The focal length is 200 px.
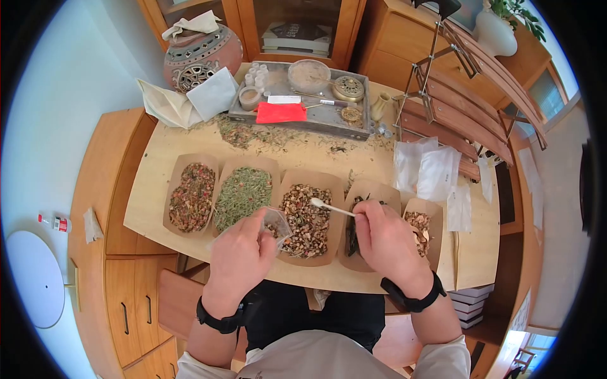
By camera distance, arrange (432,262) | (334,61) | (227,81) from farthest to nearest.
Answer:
(334,61) > (227,81) > (432,262)

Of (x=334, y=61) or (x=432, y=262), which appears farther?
(x=334, y=61)

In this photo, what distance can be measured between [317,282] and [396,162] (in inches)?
11.35

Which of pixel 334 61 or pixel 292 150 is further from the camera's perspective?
pixel 334 61

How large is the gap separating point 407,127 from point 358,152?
142 mm

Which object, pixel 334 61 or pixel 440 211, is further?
pixel 334 61

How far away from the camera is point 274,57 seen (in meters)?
0.639

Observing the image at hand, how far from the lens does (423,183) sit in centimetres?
35.1

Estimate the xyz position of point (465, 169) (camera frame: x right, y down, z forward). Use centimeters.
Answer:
(43.3, -4.8, 36.6)

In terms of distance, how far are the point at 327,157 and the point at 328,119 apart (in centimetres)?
9.6

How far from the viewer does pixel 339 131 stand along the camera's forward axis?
1.282 feet

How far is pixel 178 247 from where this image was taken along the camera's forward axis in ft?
1.108

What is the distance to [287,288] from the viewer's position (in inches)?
22.81

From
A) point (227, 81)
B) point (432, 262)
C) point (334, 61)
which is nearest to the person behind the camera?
point (432, 262)

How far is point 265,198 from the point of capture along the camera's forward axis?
0.367m

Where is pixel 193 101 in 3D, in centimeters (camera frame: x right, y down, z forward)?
(-23.5, -19.4, 36.2)

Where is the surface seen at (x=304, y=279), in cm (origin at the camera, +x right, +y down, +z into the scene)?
(1.1, 17.2, 33.8)

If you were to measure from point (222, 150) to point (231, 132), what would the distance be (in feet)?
0.157

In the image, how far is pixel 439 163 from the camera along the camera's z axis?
1.134 ft

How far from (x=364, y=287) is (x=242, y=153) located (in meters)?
0.373

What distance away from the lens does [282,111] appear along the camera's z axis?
1.223 feet

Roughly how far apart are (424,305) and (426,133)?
14.97 inches

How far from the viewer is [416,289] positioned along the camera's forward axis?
202mm
